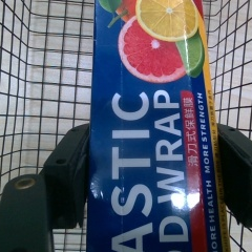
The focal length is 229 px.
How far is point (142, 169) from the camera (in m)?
0.074
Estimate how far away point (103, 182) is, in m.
0.073
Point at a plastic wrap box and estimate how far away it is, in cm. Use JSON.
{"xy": [150, 130], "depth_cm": 7.7}
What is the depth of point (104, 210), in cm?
7.1
